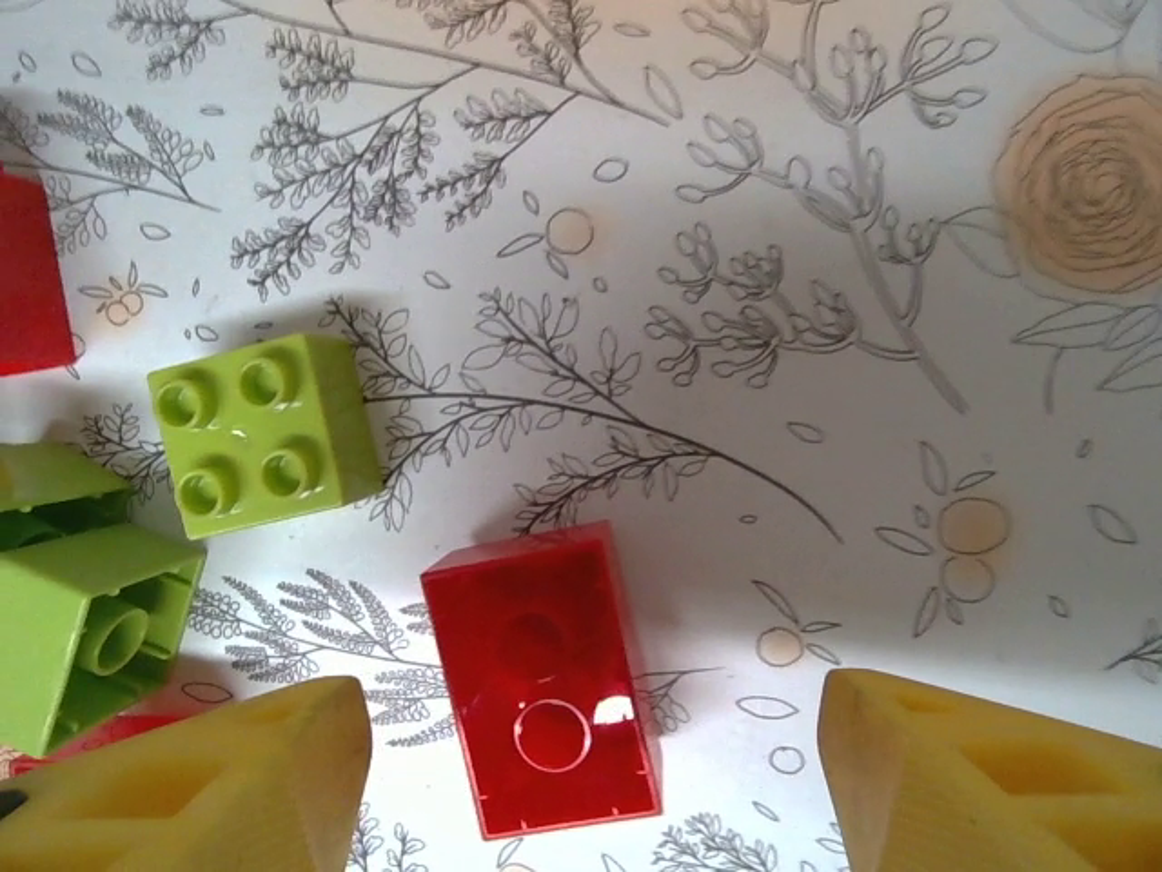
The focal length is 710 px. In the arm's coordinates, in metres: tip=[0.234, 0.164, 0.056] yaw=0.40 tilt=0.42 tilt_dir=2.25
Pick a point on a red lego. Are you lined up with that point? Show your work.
Red lego: at (527, 609)
Spot straight below the gripper: (611, 646)
Offset right in the image: about -0.014 m
Offset up in the image: about 0.006 m
Image right, in the arm's axes = (cos(yaw), sin(yaw)) = (cos(0.40), sin(0.40)) = (0.921, 0.389)
Image up, in the arm's axes = (-sin(yaw), cos(yaw)) = (-0.389, 0.921)
Move = offset right * image right + offset up * image up = -0.014 * (0.921, 0.389) + 0.006 * (-0.389, 0.921) = (-0.015, 0.000) m
Goal = tip + move = (0.234, 0.164) + (-0.015, 0.000) = (0.219, 0.164) m
Length of the move = sqrt((-0.015)^2 + 0.000^2) = 0.015 m
Lined up (within 0.02 m)? 0.015 < 0.02, so yes
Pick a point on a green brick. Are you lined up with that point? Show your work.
Green brick: at (267, 440)
Spot straight below the gripper: (611, 646)
Offset right in the image: about -0.060 m
Offset up in the image: about 0.034 m
Image right, in the arm's axes = (cos(yaw), sin(yaw)) = (cos(0.40), sin(0.40)) = (0.921, 0.389)
Image up, in the arm's axes = (-sin(yaw), cos(yaw)) = (-0.389, 0.921)
Move = offset right * image right + offset up * image up = -0.060 * (0.921, 0.389) + 0.034 * (-0.389, 0.921) = (-0.068, 0.008) m
Goal = tip + move = (0.234, 0.164) + (-0.068, 0.008) = (0.166, 0.172) m
Length of the move = sqrt((-0.068)^2 + 0.008^2) = 0.068 m
Lined up (within 0.02 m)? 0.068 >= 0.02, so no
